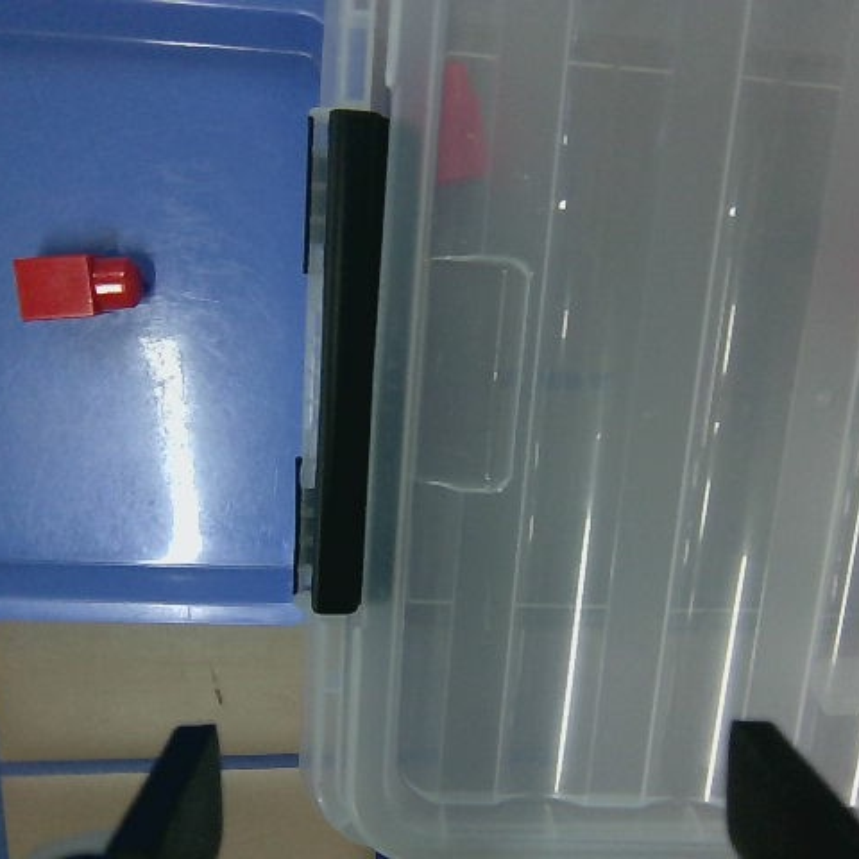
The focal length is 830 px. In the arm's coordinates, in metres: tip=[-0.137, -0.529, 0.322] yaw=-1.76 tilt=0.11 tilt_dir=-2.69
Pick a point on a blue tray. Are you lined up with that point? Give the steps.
Blue tray: pixel (74, 469)
Going straight down, the gripper lands at: (419, 505)
Error right in the picture ≈ -0.183 m
Error up in the picture ≈ -0.022 m (measured parallel to the ground, though from here the point appears above the landing spot)
Picture right, in the arm's axes = (cos(yaw), sin(yaw)) = (cos(-1.76), sin(-1.76)) = (-0.188, -0.982)
Picture up, in the arm's axes = (-sin(yaw), cos(yaw)) = (0.982, -0.188)
Move = error right * picture right + error up * picture up = -0.183 * (-0.188, -0.982) + (-0.022) * (0.982, -0.188) = (0.013, 0.184) m
New position = tip + move = (-0.137, -0.529) + (0.013, 0.184) = (-0.124, -0.345) m
Length of the move = sqrt(0.013^2 + 0.184^2) = 0.184 m
Lined up (within 0.02 m)? 0.184 >= 0.02, so no
